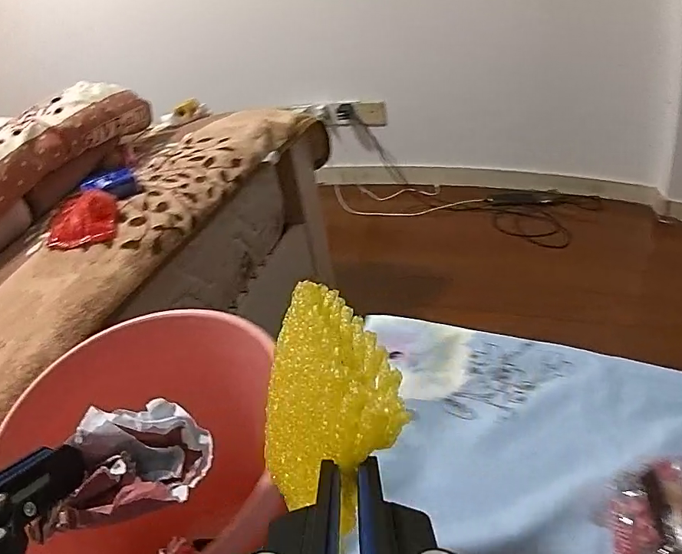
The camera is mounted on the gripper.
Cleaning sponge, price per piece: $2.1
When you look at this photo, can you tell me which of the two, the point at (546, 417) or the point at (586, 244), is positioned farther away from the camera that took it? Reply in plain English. Looks like the point at (586, 244).
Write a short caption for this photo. A gripper holds a spongy object beside a bin in a room with a sofa or bed.
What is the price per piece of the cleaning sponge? $2.1 per piece
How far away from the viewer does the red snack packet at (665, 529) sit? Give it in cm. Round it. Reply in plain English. About 16 centimeters from the camera.
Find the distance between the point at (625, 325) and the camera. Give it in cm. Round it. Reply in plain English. That's 102 centimeters.
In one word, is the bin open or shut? Open
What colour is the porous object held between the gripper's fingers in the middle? The porous object is yellow.
